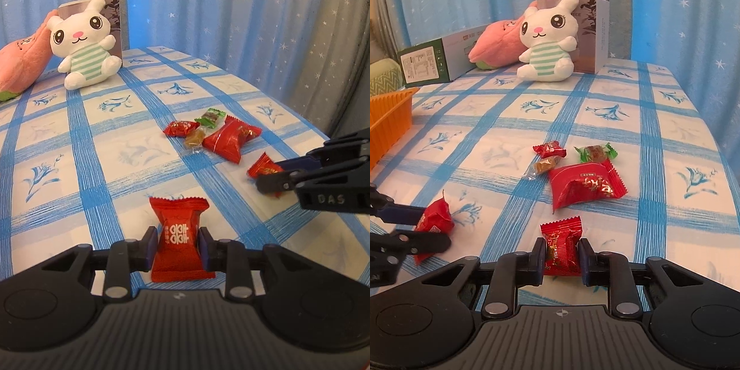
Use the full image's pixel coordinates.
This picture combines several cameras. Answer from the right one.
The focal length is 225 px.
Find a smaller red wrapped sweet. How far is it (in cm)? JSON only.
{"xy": [561, 247], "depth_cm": 13.5}
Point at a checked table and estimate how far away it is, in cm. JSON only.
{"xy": [667, 138], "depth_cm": 27.1}
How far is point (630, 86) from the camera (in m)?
0.393
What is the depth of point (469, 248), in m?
0.179
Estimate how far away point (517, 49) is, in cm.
46.8
